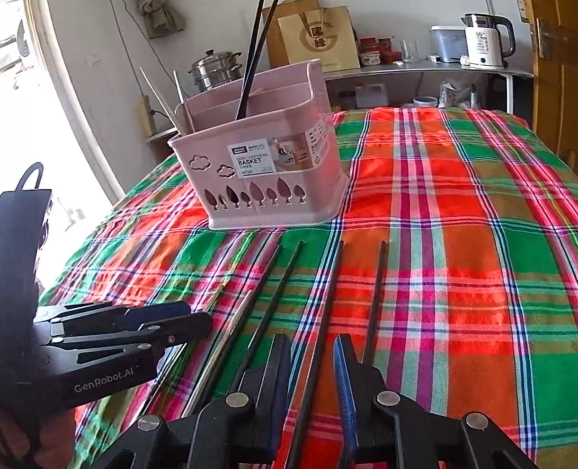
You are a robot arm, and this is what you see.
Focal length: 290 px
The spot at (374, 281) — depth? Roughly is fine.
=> 19cm
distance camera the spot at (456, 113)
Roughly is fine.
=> 43cm
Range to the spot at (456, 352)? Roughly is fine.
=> 13cm
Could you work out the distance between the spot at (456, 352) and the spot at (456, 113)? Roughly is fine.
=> 47cm
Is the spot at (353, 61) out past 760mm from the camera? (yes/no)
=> yes
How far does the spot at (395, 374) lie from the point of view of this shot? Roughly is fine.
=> 14cm
